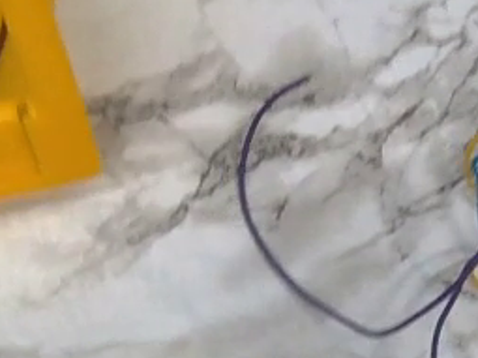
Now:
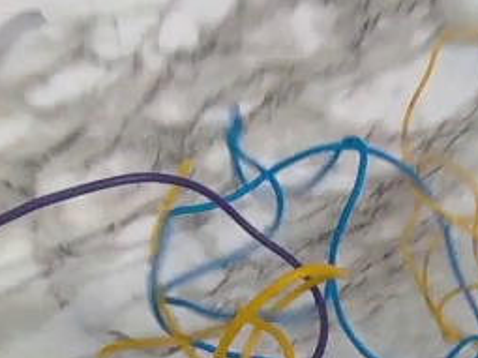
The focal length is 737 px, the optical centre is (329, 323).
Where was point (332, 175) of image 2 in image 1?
out of view
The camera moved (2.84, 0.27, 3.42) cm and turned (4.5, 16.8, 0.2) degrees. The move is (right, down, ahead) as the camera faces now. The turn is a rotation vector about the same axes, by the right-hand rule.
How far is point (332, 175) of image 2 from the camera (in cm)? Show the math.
Match in image 1: out of view, so can't triangulate
Depth by eye ≈ 25.1 cm
